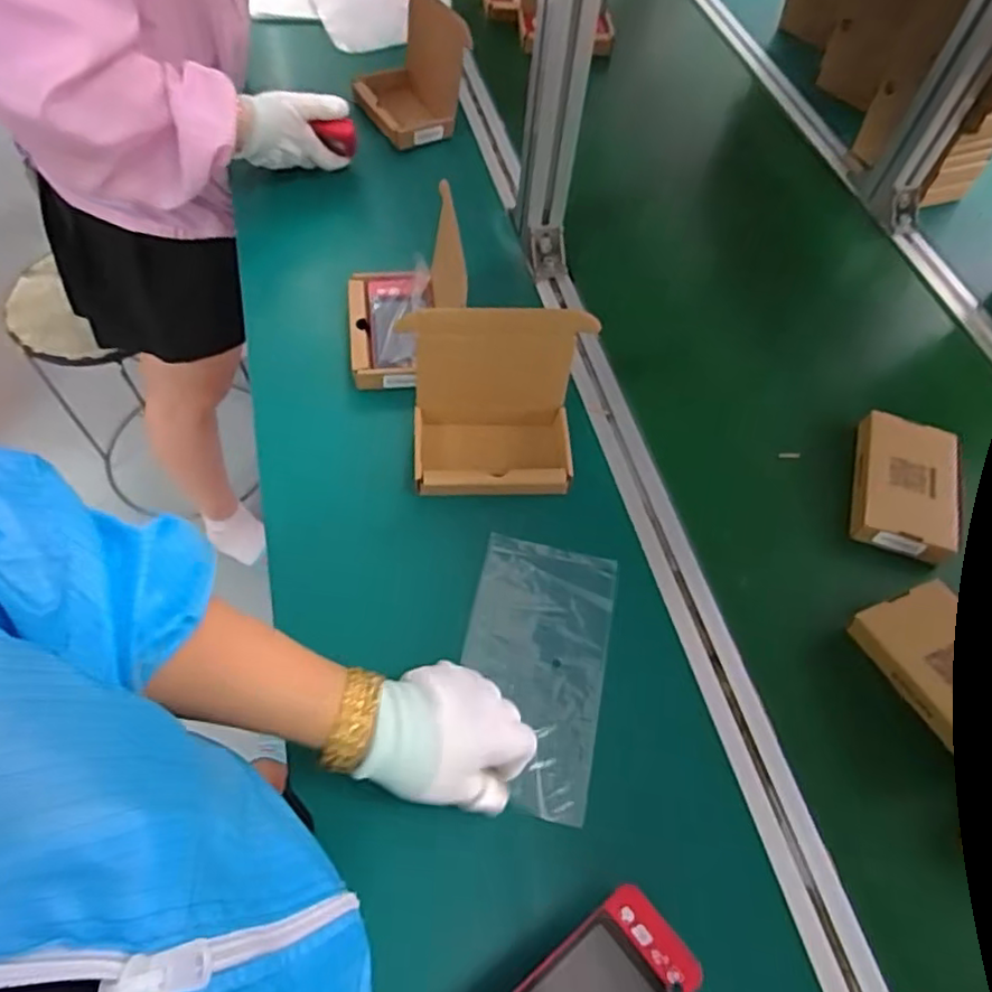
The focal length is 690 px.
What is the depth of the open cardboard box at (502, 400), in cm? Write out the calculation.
Endpoints: (404, 327), (601, 327)
True span ~ 16.2 cm
Span in the image = 601 - 404 = 197 px
Distance = focal length * true span / span in the image = 690 * 16.2 / 197 = 56.7 cm
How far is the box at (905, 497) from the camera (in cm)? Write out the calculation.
Endpoints: (905, 418), (905, 556)
True span ~ 12.4 cm
Span in the image = 556 - 418 = 138 px
Distance = focal length * true span / span in the image = 690 * 12.4 / 138 = 62.0 cm
